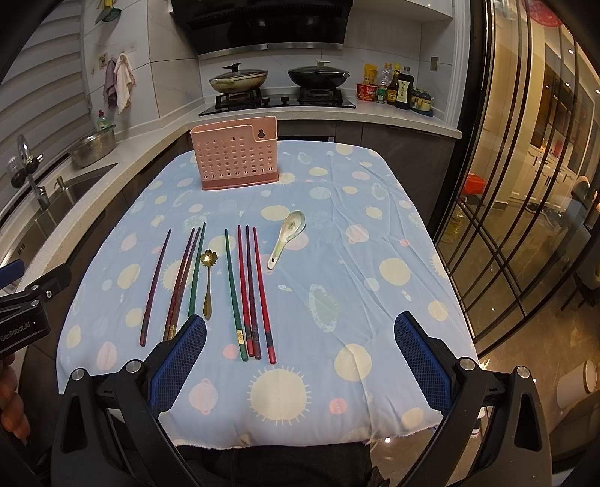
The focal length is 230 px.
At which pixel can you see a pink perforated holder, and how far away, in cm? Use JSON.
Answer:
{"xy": [236, 157], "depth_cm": 45.6}

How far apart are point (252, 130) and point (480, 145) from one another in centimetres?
112.4

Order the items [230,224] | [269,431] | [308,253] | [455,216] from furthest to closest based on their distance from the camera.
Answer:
[455,216]
[230,224]
[308,253]
[269,431]

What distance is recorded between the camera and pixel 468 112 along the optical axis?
0.77m

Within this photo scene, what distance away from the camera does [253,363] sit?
243 mm

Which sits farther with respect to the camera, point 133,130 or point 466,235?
point 466,235

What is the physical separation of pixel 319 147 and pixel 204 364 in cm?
61.5

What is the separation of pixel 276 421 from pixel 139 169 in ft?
2.53

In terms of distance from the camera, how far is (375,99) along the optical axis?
1113mm

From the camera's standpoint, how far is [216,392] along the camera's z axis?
214 mm

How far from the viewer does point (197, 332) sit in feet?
0.33

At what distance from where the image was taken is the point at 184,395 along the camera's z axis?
0.675ft

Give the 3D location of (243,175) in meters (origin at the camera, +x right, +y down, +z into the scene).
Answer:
(-0.130, -0.171, 0.490)

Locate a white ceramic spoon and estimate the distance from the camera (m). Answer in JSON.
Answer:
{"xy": [287, 238], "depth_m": 0.387}

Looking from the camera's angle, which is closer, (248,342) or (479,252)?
(248,342)

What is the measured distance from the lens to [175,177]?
1.836ft

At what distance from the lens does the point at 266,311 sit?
0.950 ft

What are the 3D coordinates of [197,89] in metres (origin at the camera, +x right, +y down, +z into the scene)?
(-0.669, -1.042, 1.107)

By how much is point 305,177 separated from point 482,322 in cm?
110.9
